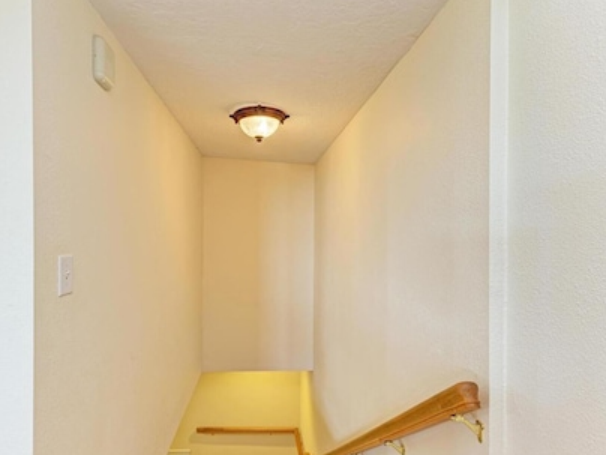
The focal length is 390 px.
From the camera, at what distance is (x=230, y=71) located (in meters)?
1.65

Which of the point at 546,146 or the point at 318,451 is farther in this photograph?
the point at 318,451

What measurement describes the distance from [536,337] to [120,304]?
1286 mm

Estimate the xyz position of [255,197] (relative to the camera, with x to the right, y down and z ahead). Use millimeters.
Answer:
(-448, -267, 3538)

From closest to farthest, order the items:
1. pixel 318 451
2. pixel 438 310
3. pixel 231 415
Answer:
pixel 438 310, pixel 318 451, pixel 231 415

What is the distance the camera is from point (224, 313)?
349cm

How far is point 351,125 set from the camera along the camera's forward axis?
7.63 ft

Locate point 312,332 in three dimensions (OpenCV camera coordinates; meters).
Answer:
(0.07, 0.95, 3.57)

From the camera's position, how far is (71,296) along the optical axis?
103cm

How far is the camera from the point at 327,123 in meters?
2.41

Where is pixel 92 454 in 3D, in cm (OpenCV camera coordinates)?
(-66, 71, 115)

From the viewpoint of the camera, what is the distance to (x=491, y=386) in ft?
3.25

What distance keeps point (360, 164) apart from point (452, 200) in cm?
102

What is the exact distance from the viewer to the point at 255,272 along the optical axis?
11.7 ft

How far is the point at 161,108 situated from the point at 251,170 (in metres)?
1.57

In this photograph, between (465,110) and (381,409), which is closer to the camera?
(465,110)

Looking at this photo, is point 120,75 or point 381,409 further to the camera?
point 381,409

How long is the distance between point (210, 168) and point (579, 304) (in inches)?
121

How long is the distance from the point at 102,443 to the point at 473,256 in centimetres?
129

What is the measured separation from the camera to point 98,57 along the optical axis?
3.86ft

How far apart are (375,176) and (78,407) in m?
1.50

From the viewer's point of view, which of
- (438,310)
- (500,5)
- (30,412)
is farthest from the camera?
(438,310)

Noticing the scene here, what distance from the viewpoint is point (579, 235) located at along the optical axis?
2.60ft
